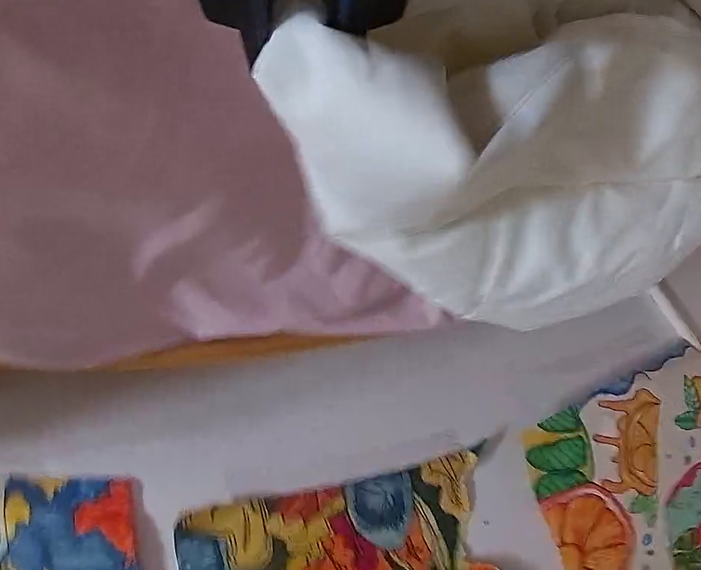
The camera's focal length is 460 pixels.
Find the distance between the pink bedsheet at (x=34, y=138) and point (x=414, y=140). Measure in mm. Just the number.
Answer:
141
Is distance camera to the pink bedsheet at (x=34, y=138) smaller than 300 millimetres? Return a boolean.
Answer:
true
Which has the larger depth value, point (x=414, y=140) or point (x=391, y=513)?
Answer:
point (x=391, y=513)
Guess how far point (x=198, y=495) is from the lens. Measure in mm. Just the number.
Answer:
292
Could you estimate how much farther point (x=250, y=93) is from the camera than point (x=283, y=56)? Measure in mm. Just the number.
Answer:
85
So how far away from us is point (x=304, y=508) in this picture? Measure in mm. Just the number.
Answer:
301
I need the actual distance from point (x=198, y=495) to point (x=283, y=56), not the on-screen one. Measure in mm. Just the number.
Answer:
298
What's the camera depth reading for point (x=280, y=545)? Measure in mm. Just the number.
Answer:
281
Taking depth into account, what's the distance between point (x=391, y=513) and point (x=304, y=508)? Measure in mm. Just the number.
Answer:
61
